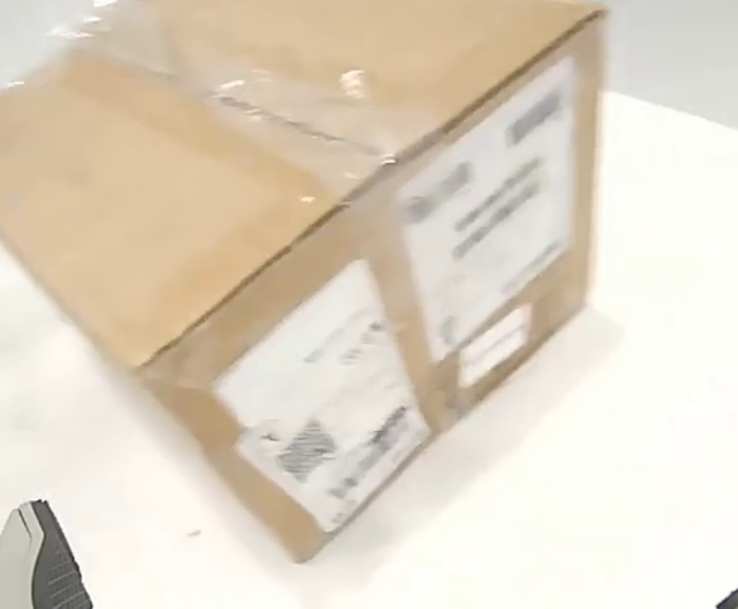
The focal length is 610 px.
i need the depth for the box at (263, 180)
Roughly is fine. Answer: ~259 mm
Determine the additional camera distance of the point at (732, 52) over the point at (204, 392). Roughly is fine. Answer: ~1402 mm
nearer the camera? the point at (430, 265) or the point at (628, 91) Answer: The point at (430, 265)
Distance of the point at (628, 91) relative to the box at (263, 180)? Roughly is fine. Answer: ~1589 mm
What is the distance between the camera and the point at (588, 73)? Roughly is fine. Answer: ~288 mm
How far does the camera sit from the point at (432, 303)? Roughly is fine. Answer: ~290 mm
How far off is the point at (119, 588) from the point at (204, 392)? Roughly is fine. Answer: ~180 mm
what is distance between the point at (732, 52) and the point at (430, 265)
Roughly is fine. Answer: ~1710 mm
